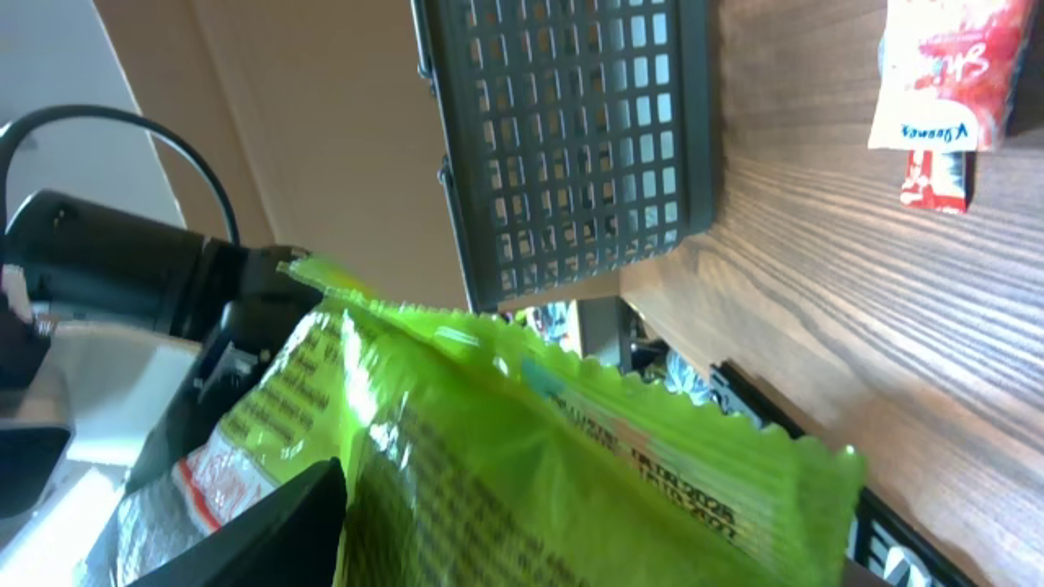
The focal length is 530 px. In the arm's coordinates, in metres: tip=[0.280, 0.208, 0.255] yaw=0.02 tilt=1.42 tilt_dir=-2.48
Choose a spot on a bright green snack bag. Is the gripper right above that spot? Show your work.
Bright green snack bag: at (459, 413)
Where the gripper would land: (515, 486)
Offset right in the image ≈ -0.014 m
Offset up in the image ≈ 0.005 m
Image right, in the arm's axes = (cos(yaw), sin(yaw)) = (cos(0.02), sin(0.02)) = (1.000, 0.020)
Image up, in the arm's axes = (-sin(yaw), cos(yaw)) = (-0.020, 1.000)
Move = offset right × image right + offset up × image up = -0.014 × (1.000, 0.020) + 0.005 × (-0.020, 1.000) = (-0.014, 0.005) m
Target = tip + move = (0.280, 0.208) + (-0.014, 0.005) = (0.266, 0.213) m
Distance to move = √((-0.014)² + 0.005²) = 0.015 m
Lined up (within 0.02 m)? 0.015 < 0.02, so yes
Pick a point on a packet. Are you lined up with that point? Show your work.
Packet: at (955, 41)
Where the gripper would land: (515, 486)
Offset right in the image ≈ -0.160 m (measured parallel to the ground, though from here the point appears right of the landing spot)
Offset up in the image ≈ -0.053 m (measured parallel to the ground, though from here the point appears above the landing spot)
Image right, in the arm's axes = (cos(yaw), sin(yaw)) = (cos(0.02), sin(0.02)) = (1.000, 0.020)
Image up, in the arm's axes = (-sin(yaw), cos(yaw)) = (-0.020, 1.000)
Move = offset right × image right + offset up × image up = -0.160 × (1.000, 0.020) + (-0.053) × (-0.020, 1.000) = (-0.159, -0.056) m
Target = tip + move = (0.280, 0.208) + (-0.159, -0.056) = (0.121, 0.152) m
Distance to move = √((-0.159)² + (-0.056)²) = 0.169 m
Lined up (within 0.02 m)? 0.169 ≥ 0.02, so no
